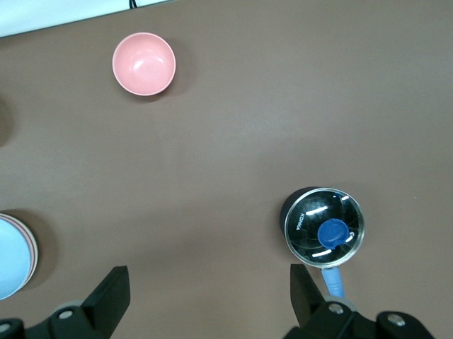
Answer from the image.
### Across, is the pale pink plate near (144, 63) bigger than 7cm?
yes

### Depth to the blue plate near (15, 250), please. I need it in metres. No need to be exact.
Roughly 0.62m.

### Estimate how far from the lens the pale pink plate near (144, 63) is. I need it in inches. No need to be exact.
The depth is 25in.

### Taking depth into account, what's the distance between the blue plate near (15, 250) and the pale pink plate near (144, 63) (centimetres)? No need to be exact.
Approximately 52cm.

